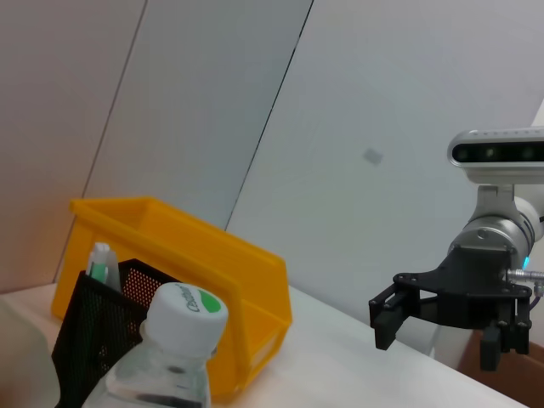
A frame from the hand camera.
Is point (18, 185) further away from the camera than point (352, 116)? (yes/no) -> No
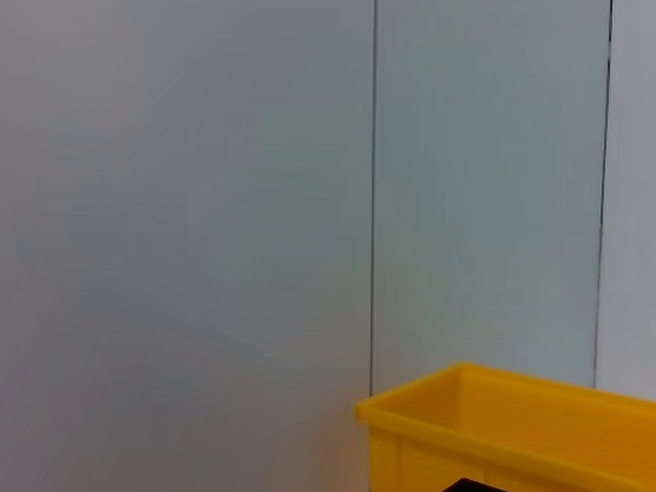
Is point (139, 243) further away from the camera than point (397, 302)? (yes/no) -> No
